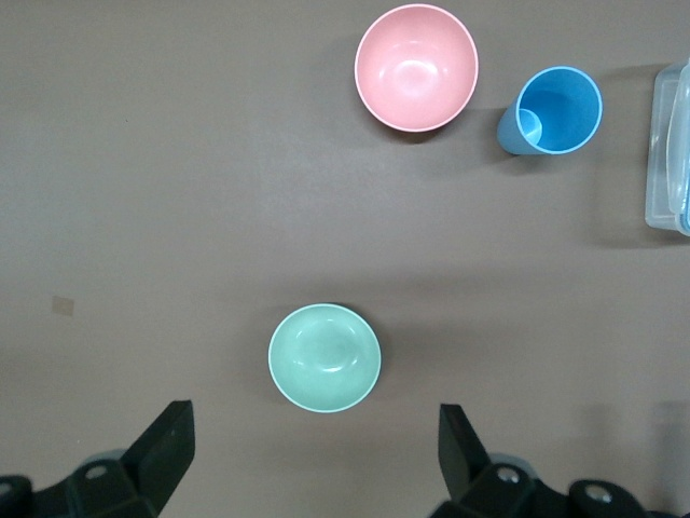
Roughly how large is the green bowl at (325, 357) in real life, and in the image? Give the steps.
Actual size ≈ 13.8 cm
Edges: (267, 358), (381, 358)
Size in pixels = 381 - 267 = 114 px
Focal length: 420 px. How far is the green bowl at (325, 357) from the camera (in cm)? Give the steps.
Distance = focal length × actual size / size in pixels = 420 × 13.8 / 114 = 50.8 cm
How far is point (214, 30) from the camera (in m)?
0.512
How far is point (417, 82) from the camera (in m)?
0.498
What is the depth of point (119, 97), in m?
0.526
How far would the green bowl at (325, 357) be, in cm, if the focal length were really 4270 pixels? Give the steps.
Distance = focal length × actual size / size in pixels = 4270 × 13.8 / 114 = 516.9 cm
